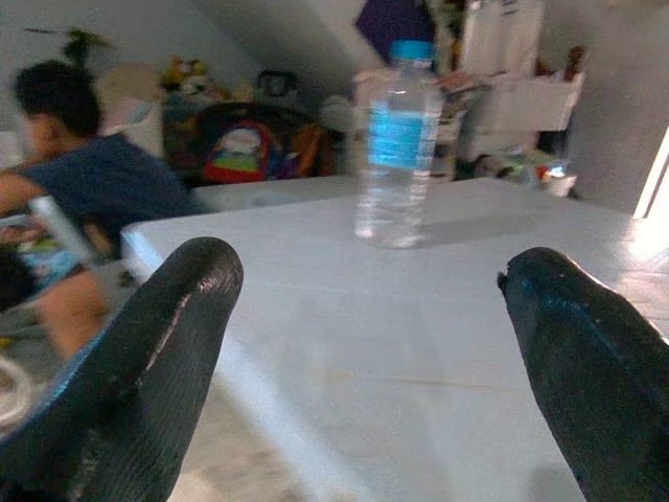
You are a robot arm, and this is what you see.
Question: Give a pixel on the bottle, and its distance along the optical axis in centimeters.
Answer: column 396, row 157, 43.0 centimetres

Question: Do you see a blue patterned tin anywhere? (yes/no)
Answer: No.

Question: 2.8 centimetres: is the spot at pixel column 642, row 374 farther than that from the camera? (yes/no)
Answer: Yes.

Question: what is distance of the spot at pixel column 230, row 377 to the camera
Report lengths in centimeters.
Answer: 25.9 centimetres.

